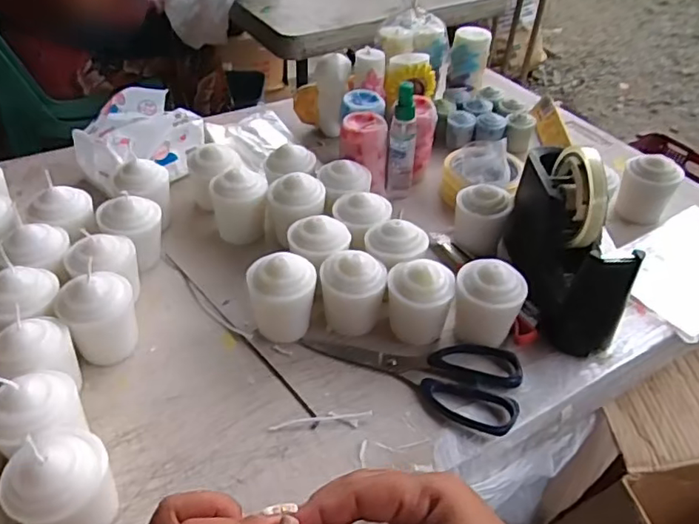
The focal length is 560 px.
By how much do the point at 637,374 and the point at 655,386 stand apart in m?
0.110

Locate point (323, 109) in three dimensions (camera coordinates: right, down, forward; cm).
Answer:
(-3.4, -20.1, 74.0)

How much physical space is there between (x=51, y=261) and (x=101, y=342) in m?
0.090

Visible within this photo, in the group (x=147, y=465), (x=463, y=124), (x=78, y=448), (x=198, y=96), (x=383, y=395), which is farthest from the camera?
(x=198, y=96)

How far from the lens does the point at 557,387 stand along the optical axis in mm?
461

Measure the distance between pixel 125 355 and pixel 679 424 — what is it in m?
0.534

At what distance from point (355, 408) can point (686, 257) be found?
0.403 m

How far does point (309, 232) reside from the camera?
50.6 centimetres

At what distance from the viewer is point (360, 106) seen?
649 mm

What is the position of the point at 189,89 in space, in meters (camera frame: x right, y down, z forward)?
(-0.421, -0.454, 1.475)

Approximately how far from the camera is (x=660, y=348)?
0.501 metres

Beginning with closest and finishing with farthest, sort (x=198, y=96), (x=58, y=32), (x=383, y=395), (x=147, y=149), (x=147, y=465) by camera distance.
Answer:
(x=147, y=465) → (x=383, y=395) → (x=147, y=149) → (x=58, y=32) → (x=198, y=96)

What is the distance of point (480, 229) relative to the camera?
56.6 cm

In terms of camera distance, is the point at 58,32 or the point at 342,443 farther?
the point at 58,32

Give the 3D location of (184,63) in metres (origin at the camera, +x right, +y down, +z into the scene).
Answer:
(-0.423, -0.508, 1.429)

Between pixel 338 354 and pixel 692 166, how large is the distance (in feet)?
5.222

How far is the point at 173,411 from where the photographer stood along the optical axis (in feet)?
1.422

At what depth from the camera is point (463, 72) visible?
2.581 feet

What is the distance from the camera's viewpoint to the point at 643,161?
23.82 inches

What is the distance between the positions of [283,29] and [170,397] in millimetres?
832

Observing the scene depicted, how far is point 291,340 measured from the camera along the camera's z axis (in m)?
0.486

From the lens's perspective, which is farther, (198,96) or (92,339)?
(198,96)

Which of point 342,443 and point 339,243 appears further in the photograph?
point 339,243
